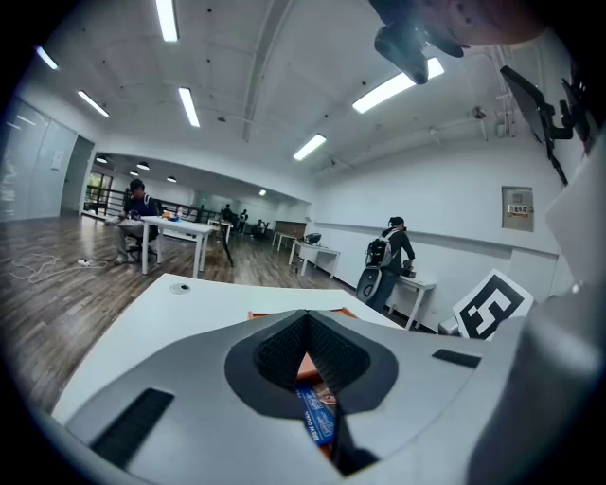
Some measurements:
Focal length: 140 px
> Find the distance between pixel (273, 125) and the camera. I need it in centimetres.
About 288.8 cm
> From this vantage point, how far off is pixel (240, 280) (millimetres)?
About 2139 mm
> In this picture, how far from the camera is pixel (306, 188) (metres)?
About 4.840 m
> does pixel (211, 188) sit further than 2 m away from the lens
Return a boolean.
True
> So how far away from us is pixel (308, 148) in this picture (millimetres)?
About 2715 mm
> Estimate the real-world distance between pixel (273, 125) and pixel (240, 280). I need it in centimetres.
About 353.8 cm
